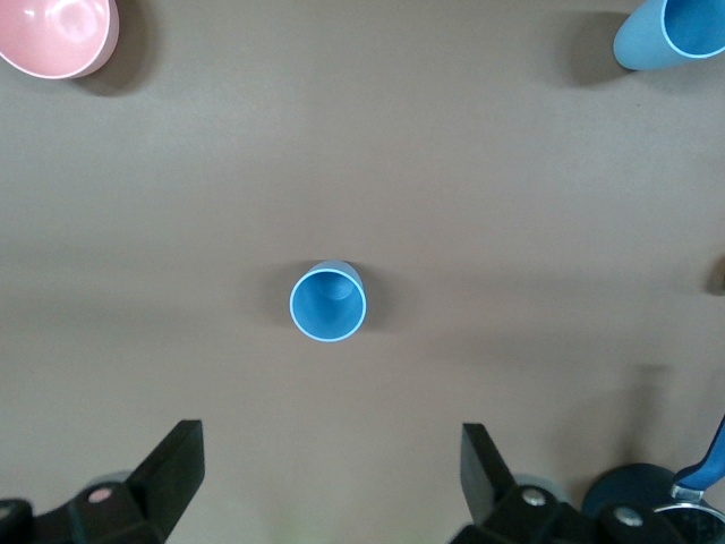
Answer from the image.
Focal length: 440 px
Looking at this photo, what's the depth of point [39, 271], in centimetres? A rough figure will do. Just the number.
56
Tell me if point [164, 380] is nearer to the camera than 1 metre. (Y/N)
Y
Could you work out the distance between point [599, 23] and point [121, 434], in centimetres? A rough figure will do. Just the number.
80
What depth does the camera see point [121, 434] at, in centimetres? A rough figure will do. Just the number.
61
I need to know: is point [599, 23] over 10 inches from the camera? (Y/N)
Y
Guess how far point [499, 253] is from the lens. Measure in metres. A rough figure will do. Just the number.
0.54
